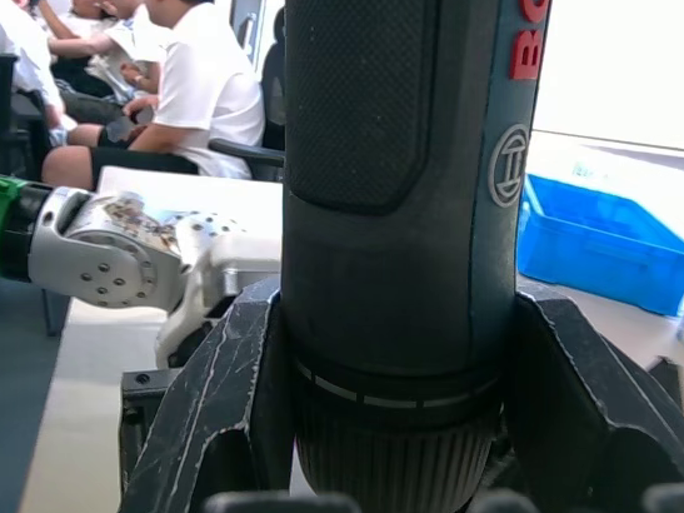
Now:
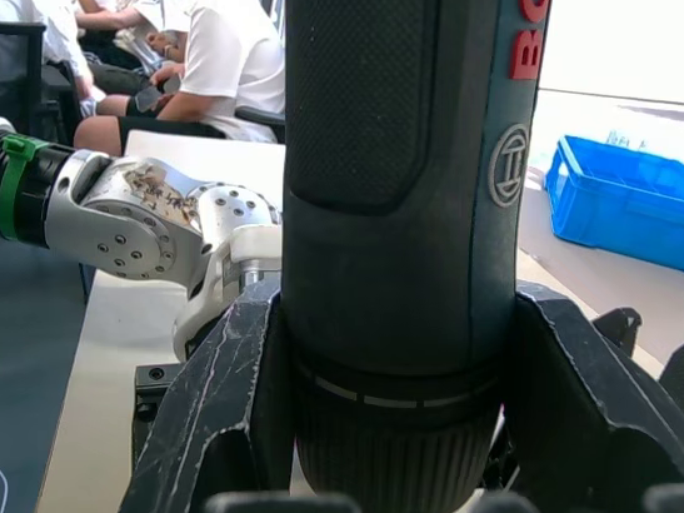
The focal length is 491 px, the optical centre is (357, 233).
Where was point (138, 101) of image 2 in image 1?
[110, 131]
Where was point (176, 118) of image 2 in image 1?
[149, 149]
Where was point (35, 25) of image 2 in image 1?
[7, 56]
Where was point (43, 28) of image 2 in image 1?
[15, 58]
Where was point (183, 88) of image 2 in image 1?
[156, 119]
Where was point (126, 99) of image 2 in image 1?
[98, 129]
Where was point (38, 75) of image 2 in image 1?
[7, 104]
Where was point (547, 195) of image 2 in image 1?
hidden
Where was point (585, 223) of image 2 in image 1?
[546, 261]
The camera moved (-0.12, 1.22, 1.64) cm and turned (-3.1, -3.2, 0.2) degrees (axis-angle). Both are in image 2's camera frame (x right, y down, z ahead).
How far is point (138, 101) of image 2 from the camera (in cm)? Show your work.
Same point in image 1: (110, 131)
Lens distortion: small
With the camera's turn undone = (110, 131) rotated by (3.1, 3.2, -0.2) degrees = (140, 107)
Shift in y = 107 - 101 = 6 px, too small to triangulate
Depth ≈ 144.1 cm
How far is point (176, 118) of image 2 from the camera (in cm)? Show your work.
Same point in image 1: (149, 149)
Lens distortion: small
With the camera's turn undone = (149, 149) rotated by (3.1, 3.2, -0.2) degrees = (178, 124)
Shift in y = 124 - 118 = 6 px, too small to triangulate
Depth ≈ 134.4 cm
